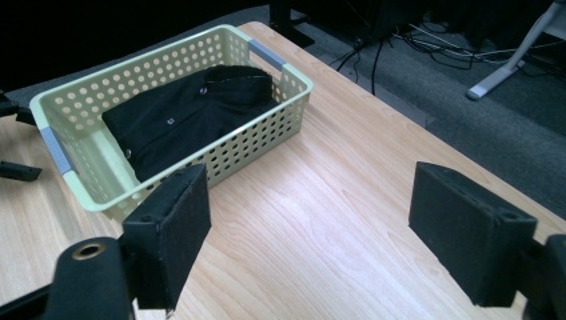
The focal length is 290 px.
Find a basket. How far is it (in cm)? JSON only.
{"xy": [70, 107], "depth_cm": 38.3}
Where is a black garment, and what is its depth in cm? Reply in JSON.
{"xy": [175, 118], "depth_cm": 39.1}
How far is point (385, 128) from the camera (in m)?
0.451
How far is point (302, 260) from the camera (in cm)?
32.5
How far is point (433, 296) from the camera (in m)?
0.306
